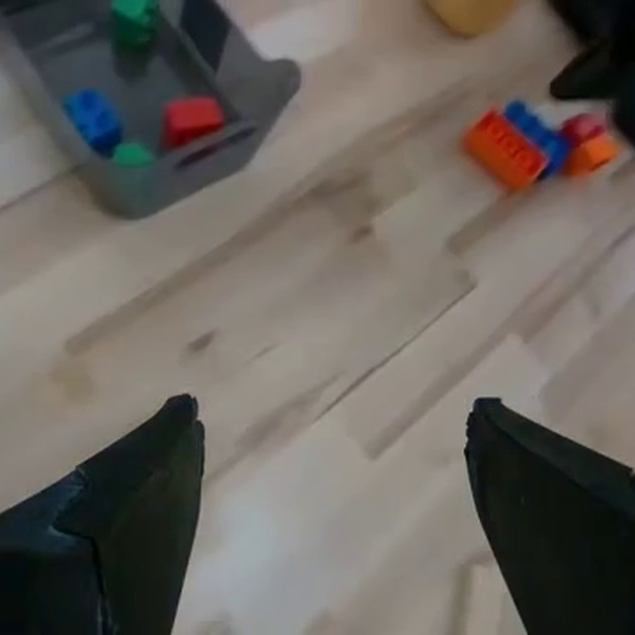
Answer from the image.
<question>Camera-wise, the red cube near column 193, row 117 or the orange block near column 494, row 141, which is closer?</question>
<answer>red cube</answer>
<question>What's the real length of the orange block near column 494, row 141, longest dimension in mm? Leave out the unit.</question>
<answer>65</answer>
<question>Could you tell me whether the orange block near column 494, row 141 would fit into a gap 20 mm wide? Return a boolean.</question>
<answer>False</answer>
